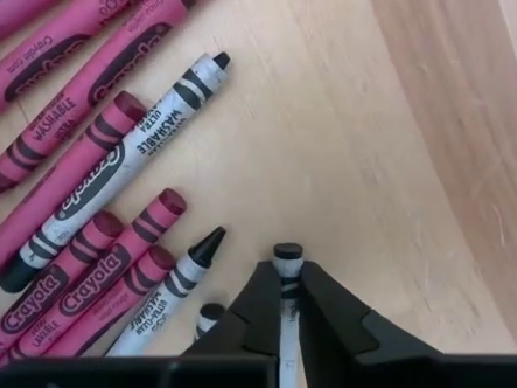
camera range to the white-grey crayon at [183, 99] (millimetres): 95
